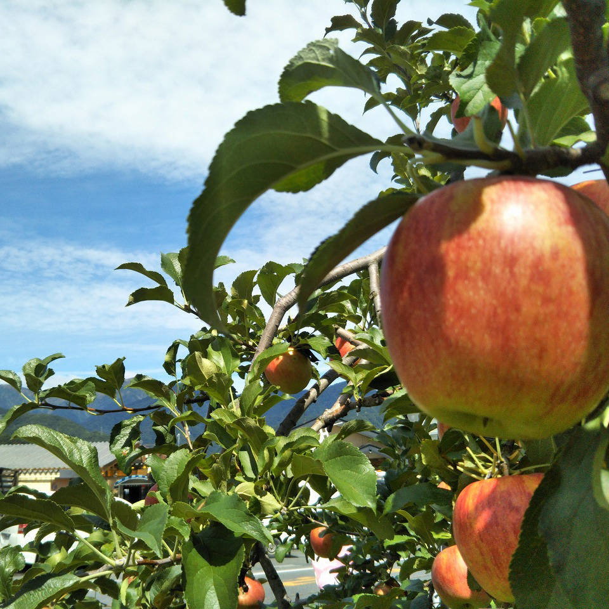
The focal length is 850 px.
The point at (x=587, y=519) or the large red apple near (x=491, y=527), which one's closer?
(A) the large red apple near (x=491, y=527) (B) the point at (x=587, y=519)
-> (B) the point at (x=587, y=519)
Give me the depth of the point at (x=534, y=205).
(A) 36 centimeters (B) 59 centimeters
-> (A) 36 centimeters
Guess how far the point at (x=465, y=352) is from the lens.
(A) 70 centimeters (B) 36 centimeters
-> (B) 36 centimeters
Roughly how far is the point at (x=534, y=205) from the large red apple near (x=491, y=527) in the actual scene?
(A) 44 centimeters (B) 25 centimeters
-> (B) 25 centimeters
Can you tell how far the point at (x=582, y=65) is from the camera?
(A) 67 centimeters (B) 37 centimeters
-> (B) 37 centimeters
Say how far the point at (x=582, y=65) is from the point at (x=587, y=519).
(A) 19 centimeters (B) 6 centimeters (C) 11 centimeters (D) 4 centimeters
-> (A) 19 centimeters
